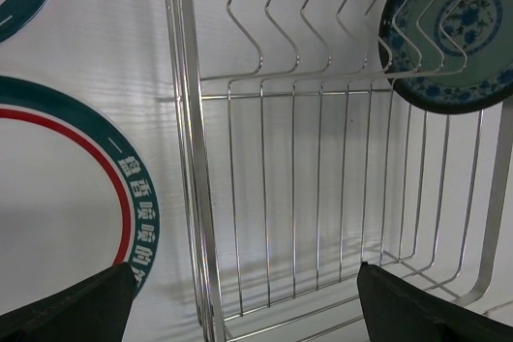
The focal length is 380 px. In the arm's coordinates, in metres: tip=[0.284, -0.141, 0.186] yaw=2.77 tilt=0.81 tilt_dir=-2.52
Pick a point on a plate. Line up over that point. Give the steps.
Plate: pixel (51, 195)
Going straight down, the gripper lands at: (140, 207)
Error right in the image: about -0.060 m
Error up in the image: about 0.013 m
Image right, in the arm's axes = (cos(yaw), sin(yaw)) = (cos(2.77), sin(2.77)) = (-0.932, 0.363)
Image up, in the arm's axes = (-sin(yaw), cos(yaw)) = (-0.363, -0.932)
Move = error right * image right + error up * image up = -0.060 * (-0.932, 0.363) + 0.013 * (-0.363, -0.932) = (0.051, -0.034) m
Target = tip + move = (0.284, -0.141) + (0.051, -0.034) = (0.335, -0.175) m
Length of the move = sqrt(0.051^2 + (-0.034)^2) = 0.061 m
Lined up before moving (within 0.02 m)? 0.061 >= 0.02, so no
